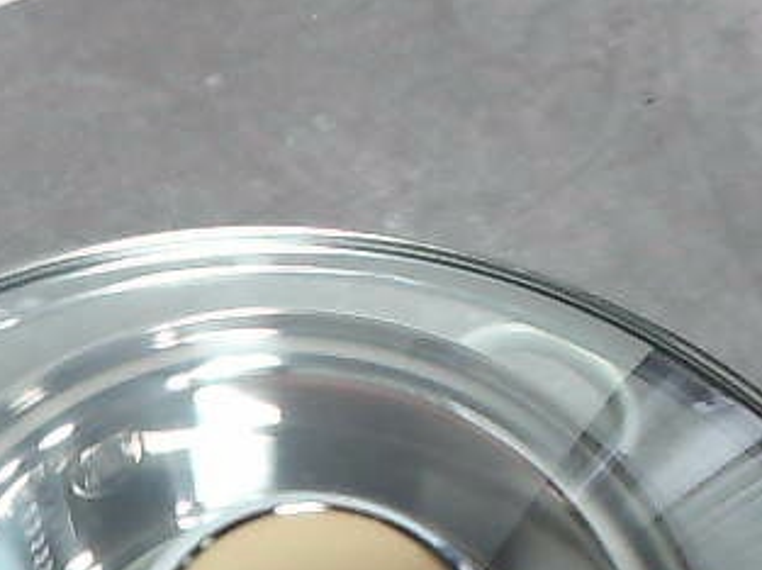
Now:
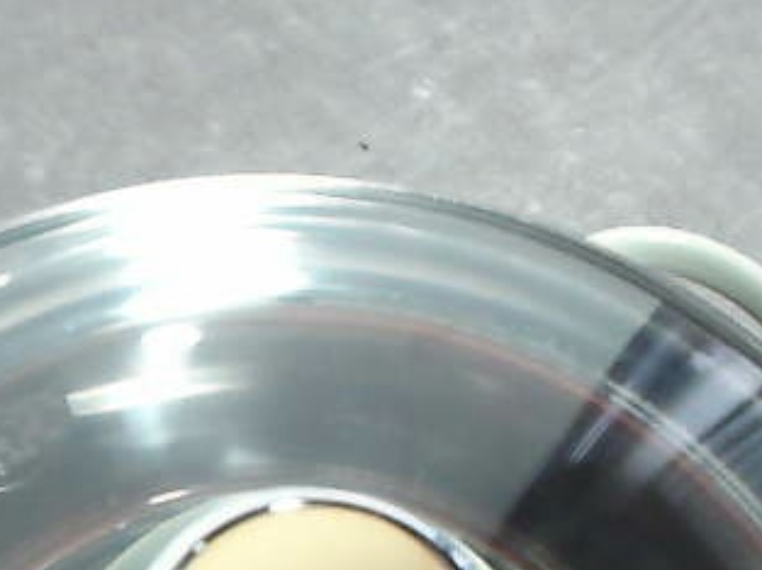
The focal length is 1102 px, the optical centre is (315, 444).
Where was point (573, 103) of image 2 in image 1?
[507, 231]
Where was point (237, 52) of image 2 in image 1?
[252, 195]
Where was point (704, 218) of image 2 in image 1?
hidden
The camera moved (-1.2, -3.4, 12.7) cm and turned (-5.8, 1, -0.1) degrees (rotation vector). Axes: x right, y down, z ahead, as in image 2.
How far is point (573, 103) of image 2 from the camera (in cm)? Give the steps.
In image 1: (507, 231)
Lens distortion: small
With the camera's turn undone = (507, 231) rotated by (5.8, -1, 0.1) degrees = (492, 114)
Parallax in x = 492 - 573 = -81 px
Pixels from centre = 492 - 315 = 177 px
Depth = (focal length * move right - pixels from centre * move ahead) / parallax = (1102 * (-1.2) - 177 * 12.7) / (-81) = (-1322.4 - 2247.9) / (-81) = -3570.3 / (-81) = 44.1 cm
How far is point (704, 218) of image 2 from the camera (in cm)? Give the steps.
In image 1: hidden, so can't triangulate
Depth by eye ~ 41.7 cm
